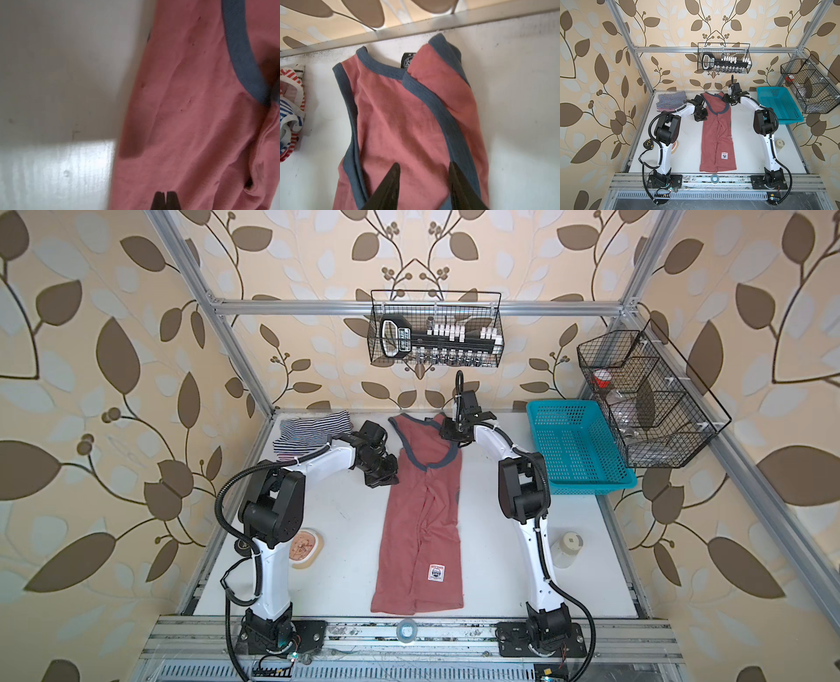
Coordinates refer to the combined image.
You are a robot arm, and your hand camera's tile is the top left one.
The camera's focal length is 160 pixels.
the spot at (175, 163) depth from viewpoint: 123 mm
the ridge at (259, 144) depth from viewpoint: 124 mm
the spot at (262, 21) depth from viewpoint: 105 mm
